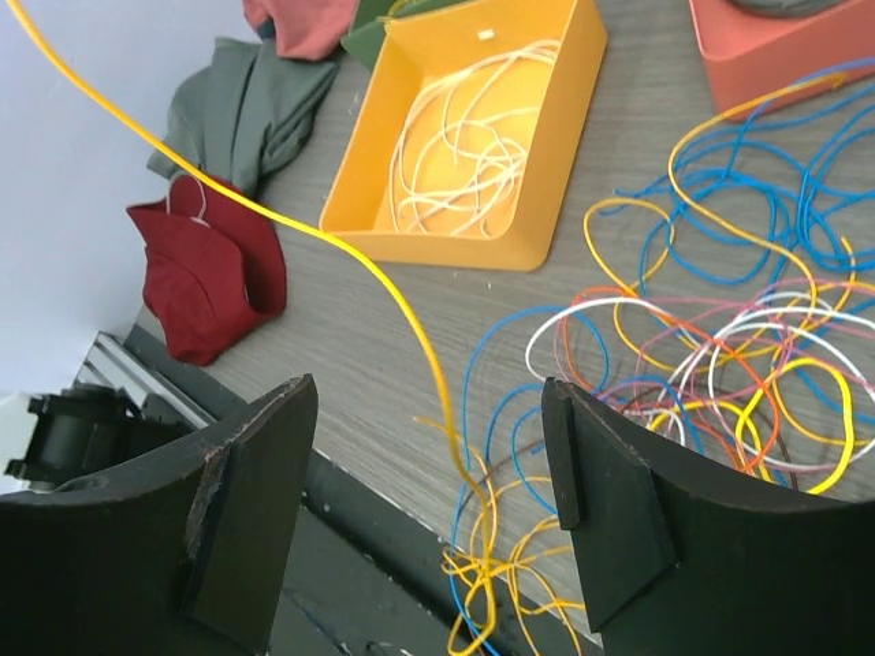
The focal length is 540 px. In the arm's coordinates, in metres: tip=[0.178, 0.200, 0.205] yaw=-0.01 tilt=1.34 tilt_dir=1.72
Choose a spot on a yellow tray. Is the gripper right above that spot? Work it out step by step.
Yellow tray: at (429, 47)
Where the gripper would land: (632, 476)
Offset right in the image ≈ -0.109 m
Offset up in the image ≈ 0.365 m
Image right, in the arm's axes = (cos(yaw), sin(yaw)) = (cos(-0.01), sin(-0.01)) = (1.000, -0.010)
Image up, in the arm's axes = (-sin(yaw), cos(yaw)) = (0.010, 1.000)
Move = offset right × image right + offset up × image up = -0.109 × (1.000, -0.010) + 0.365 × (0.010, 1.000) = (-0.105, 0.366) m
New position = tip + move = (0.178, 0.200) + (-0.105, 0.366) = (0.073, 0.566) m
Distance to move = √((-0.105)² + 0.366²) = 0.381 m
Lined up (within 0.02 m)? 0.381 ≥ 0.02, so no
